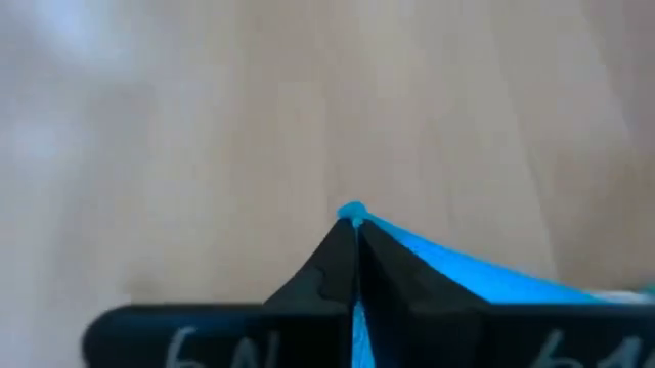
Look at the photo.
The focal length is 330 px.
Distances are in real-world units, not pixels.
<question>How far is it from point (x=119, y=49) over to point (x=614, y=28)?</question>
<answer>267 mm</answer>
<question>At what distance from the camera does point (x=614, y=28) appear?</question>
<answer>159 mm</answer>
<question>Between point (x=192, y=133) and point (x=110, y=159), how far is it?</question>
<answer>47 mm</answer>
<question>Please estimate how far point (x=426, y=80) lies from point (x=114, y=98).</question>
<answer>171 mm</answer>
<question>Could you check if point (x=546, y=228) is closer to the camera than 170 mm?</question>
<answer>yes</answer>
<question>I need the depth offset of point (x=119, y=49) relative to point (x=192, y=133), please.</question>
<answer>26 mm</answer>
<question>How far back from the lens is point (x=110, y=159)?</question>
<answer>174 mm</answer>
